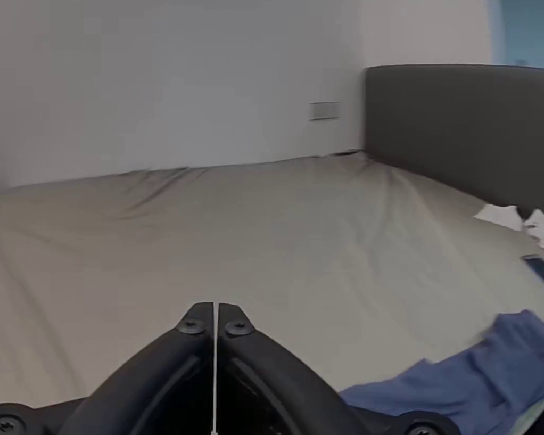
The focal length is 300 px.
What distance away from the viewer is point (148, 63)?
1.181m

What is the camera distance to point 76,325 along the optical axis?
467 mm

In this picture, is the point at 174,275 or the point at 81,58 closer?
the point at 174,275

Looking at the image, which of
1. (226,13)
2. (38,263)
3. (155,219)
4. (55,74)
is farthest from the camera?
(226,13)

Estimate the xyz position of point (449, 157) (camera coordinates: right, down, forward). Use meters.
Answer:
(0.761, -0.221, 1.146)

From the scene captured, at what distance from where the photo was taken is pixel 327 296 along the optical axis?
1.990ft

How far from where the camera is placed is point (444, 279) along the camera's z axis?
63.4 cm

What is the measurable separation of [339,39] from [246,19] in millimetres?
545

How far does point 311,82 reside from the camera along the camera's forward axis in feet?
4.919

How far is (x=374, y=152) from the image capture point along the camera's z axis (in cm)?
163.1

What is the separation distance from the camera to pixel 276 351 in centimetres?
8.3

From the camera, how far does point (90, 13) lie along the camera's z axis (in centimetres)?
97.9

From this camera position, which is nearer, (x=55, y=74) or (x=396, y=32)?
(x=55, y=74)

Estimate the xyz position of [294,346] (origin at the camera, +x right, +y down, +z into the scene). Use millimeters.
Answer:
(43, 216, 485)

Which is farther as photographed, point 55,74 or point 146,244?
point 55,74

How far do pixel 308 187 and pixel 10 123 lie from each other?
4.696 feet

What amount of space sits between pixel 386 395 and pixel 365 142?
151.3 centimetres

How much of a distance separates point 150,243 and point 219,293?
28.9 centimetres

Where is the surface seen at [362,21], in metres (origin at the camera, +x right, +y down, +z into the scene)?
(0.569, -1.098, 1.465)

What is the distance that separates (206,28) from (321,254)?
1154 millimetres

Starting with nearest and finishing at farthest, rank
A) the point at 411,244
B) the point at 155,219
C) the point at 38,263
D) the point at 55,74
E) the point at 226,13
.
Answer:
the point at 38,263 → the point at 411,244 → the point at 155,219 → the point at 55,74 → the point at 226,13

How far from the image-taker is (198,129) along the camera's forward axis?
138.9cm

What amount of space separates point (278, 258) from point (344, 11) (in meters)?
1.457
